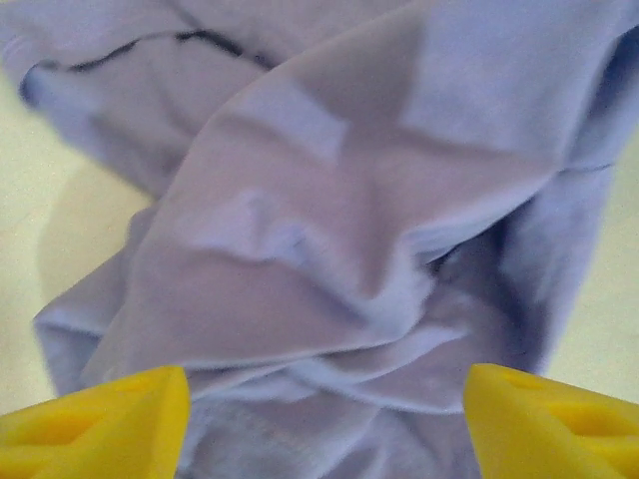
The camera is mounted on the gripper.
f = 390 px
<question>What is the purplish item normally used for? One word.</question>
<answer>Wearing</answer>
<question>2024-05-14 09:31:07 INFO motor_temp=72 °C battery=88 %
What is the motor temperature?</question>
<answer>72 °C</answer>
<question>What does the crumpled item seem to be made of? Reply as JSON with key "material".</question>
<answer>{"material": "fabric"}</answer>
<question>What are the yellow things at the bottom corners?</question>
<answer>Gripper fingers</answer>
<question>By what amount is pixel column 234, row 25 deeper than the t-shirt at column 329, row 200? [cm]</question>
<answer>Roughly 11 cm.</answer>
